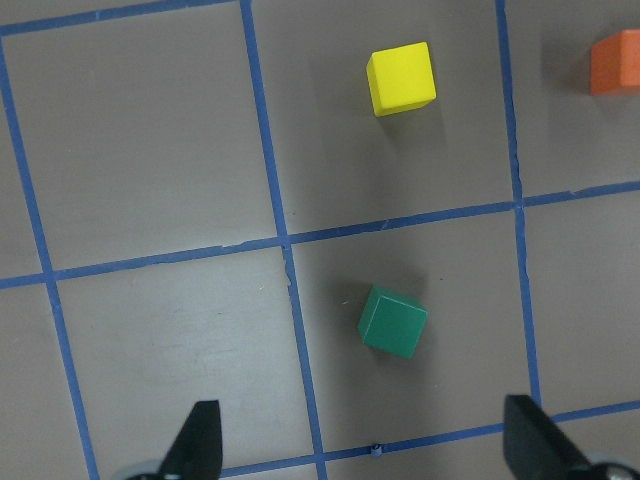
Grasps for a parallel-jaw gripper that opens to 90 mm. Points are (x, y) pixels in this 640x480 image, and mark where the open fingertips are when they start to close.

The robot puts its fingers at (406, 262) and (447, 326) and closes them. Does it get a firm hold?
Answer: No

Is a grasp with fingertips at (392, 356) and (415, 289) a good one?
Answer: Yes

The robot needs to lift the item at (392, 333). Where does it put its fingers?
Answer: [[350, 305], [427, 333]]

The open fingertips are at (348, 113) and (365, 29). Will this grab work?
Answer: No

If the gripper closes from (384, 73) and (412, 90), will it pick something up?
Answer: No

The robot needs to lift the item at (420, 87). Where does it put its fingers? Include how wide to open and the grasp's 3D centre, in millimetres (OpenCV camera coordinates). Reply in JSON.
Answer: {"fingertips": [[359, 91], [435, 76]], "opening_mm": 73, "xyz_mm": [69, -147, 438]}

